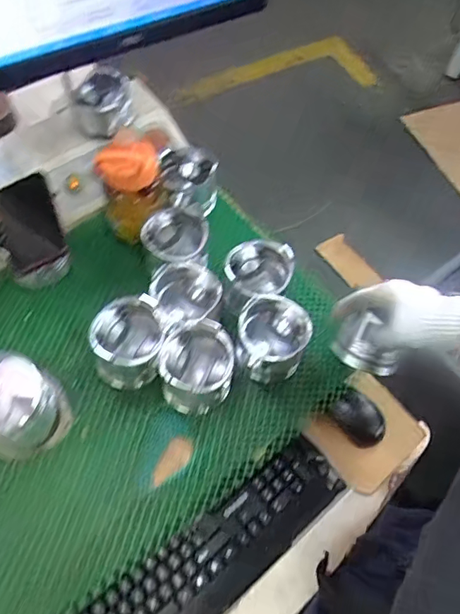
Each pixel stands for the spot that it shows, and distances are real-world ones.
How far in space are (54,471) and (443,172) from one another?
2.365m

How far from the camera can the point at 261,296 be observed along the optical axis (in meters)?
0.630

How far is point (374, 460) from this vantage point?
71.6 cm

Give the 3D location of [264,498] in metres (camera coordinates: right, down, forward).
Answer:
(0.047, 0.263, 0.657)

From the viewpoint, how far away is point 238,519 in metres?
0.645

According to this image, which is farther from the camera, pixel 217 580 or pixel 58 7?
pixel 217 580

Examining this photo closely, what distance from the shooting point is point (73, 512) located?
23.42 inches

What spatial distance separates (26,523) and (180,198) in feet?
1.593

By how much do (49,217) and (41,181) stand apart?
52 mm

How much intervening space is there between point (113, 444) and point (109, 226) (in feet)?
1.178

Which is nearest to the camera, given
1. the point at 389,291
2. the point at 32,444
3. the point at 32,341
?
the point at 389,291

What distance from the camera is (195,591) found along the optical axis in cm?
60.6

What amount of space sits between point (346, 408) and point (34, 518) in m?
0.432

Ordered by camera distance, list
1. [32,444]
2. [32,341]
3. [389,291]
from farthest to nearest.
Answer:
[32,341] → [32,444] → [389,291]

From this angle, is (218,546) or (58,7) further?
(218,546)

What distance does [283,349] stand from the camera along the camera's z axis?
655 mm

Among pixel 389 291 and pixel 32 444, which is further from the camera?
pixel 32 444

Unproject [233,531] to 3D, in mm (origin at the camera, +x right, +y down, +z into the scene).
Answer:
(5, 299, 637)

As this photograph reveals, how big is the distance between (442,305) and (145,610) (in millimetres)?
506

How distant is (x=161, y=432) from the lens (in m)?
0.608

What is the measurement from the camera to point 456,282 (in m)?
1.151

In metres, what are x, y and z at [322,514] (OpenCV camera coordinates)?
(0.127, 0.288, 0.663)

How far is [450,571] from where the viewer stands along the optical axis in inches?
9.53
